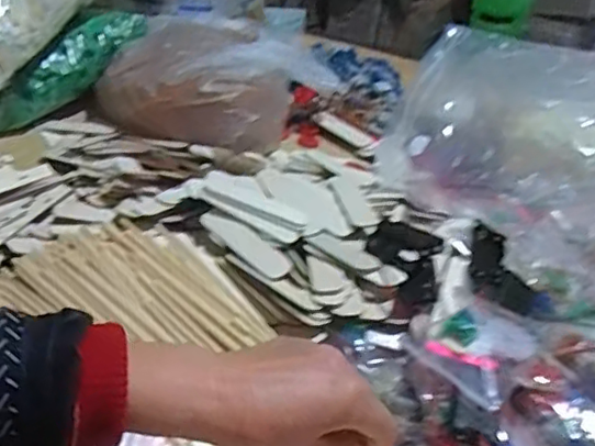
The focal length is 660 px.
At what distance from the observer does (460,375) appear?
496mm

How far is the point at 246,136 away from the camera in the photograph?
84.5 centimetres

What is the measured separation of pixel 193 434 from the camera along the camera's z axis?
0.341 metres

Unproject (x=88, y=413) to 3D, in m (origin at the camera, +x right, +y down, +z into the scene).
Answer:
(-0.104, 0.094, 0.312)

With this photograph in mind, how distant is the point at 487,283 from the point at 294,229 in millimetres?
174

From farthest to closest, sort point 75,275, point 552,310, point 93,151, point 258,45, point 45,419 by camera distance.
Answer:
point 258,45
point 93,151
point 552,310
point 75,275
point 45,419

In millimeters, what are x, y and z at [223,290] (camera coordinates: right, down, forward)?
(-65, 58, 566)

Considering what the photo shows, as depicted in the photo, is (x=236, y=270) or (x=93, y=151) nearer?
(x=236, y=270)

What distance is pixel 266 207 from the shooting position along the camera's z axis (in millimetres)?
637

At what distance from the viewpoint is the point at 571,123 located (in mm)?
773

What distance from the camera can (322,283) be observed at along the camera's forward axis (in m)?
0.579

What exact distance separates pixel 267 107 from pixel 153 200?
0.249 m

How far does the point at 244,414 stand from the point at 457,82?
624 millimetres

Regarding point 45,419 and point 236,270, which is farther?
point 236,270

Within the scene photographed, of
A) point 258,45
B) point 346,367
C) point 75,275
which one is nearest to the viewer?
point 346,367

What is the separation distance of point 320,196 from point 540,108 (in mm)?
275

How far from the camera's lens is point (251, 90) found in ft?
2.711

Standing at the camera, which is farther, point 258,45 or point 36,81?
point 258,45

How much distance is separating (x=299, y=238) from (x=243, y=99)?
0.884 feet

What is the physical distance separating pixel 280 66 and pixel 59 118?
304mm

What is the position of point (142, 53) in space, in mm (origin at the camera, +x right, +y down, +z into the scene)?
(-201, -218, 848)

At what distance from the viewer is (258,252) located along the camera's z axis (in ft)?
1.959

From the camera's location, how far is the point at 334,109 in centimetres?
98.2
